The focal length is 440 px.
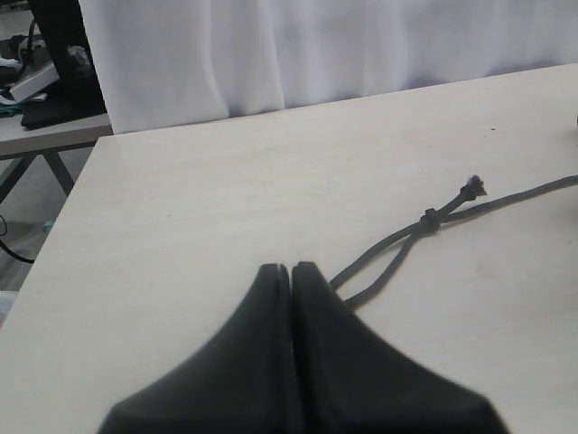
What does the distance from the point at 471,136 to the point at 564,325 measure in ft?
0.930

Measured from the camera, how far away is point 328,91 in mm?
671

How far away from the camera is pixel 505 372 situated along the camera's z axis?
291mm

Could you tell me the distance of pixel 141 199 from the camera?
0.511m

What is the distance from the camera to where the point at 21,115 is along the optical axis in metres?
0.781

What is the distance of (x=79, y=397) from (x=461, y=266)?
0.305 meters

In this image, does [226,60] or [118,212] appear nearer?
[118,212]

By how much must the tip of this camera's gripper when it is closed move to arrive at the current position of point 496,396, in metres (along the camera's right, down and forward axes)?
(0.128, 0.092, 0.159)

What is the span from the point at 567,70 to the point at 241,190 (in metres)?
0.536

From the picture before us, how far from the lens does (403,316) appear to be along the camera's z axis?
336mm

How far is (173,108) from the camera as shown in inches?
25.36

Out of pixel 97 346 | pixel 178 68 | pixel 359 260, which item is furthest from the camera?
pixel 178 68

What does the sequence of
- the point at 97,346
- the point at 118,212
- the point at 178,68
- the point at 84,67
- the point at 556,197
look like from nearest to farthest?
the point at 97,346 → the point at 556,197 → the point at 118,212 → the point at 178,68 → the point at 84,67

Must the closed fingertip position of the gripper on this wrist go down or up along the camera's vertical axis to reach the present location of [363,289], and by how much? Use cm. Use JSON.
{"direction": "down", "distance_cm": 4.3}

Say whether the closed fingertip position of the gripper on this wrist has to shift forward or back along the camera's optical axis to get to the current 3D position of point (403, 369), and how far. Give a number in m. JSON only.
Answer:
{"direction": "back", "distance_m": 0.053}

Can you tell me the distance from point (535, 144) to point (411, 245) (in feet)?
0.763

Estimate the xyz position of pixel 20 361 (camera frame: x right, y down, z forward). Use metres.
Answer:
(-0.203, 0.125, 0.342)

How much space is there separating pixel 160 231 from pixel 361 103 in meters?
0.361

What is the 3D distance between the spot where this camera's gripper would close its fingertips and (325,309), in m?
0.033

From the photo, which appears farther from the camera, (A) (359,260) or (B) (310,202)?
(B) (310,202)

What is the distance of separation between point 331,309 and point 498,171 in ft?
1.469

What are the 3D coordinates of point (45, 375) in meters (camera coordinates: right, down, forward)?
(-0.177, 0.131, 0.328)

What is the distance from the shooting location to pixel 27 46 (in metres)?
0.937

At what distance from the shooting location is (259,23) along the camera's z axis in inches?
23.22

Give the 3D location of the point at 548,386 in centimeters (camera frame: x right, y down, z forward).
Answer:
(16.3, 11.8, 28.0)

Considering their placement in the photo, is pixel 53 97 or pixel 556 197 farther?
pixel 53 97

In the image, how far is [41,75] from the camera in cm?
79.1
